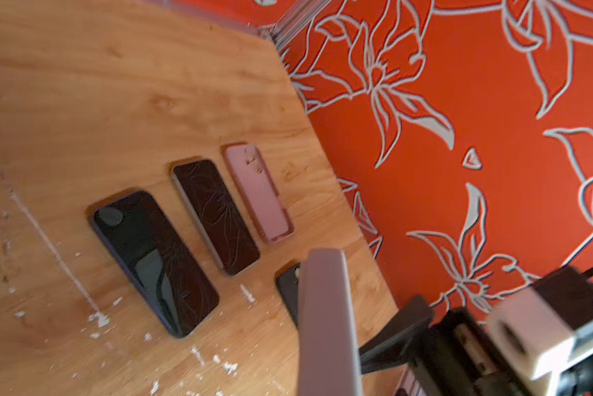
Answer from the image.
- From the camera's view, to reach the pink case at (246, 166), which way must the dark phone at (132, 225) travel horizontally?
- right
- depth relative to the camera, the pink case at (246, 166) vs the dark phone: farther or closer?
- farther
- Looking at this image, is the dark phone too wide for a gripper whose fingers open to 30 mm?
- yes
